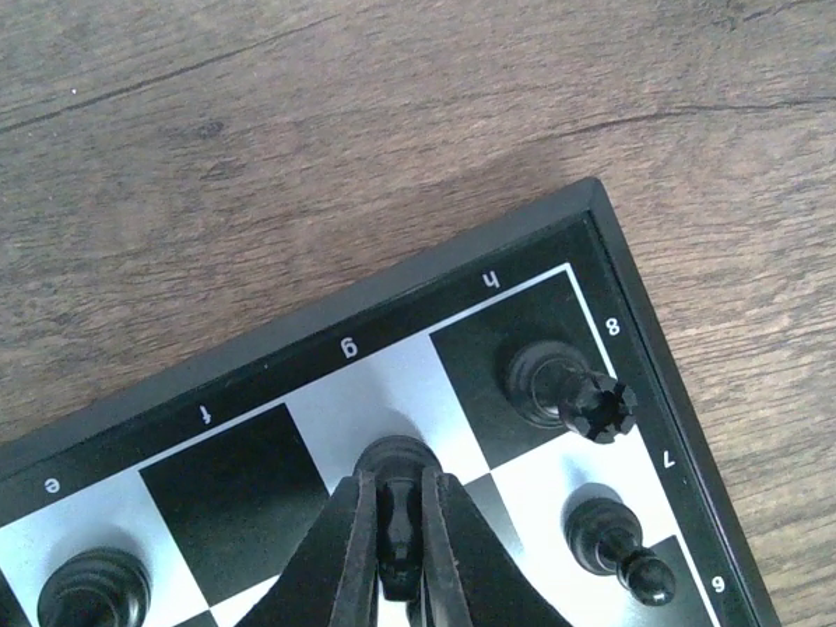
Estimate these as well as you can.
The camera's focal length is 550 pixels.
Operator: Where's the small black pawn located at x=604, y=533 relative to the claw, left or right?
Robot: right
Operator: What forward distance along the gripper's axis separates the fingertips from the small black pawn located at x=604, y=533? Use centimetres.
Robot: 0.9
